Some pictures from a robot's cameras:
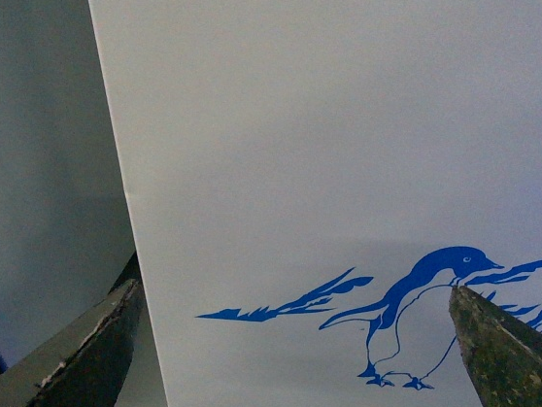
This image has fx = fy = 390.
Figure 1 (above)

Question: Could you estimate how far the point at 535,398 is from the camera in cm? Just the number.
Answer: 7.3

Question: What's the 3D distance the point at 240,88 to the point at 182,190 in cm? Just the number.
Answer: 6.2

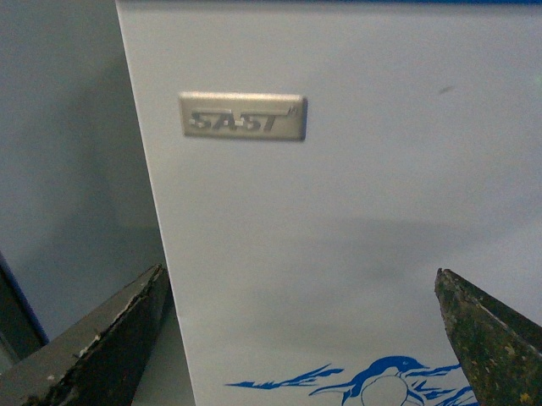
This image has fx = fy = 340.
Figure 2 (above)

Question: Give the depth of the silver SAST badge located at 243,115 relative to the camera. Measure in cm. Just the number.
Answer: 18.4

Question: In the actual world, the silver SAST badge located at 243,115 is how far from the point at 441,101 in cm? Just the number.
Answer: 10.4

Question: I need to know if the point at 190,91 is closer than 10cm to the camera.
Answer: no

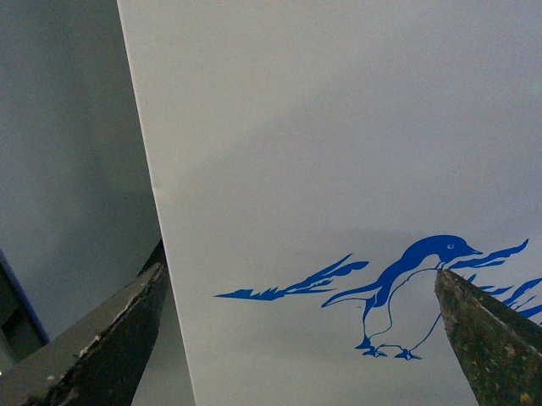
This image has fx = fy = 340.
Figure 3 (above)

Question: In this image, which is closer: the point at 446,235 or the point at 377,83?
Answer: point at 377,83

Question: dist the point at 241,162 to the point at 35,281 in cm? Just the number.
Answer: 41.0

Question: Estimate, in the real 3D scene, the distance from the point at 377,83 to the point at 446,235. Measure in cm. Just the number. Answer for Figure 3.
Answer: 10.3

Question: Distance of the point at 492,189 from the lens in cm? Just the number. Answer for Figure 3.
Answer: 18.8

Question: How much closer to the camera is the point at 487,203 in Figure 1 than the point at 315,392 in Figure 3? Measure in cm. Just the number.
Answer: 9.8

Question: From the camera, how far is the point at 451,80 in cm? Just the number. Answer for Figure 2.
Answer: 16.9

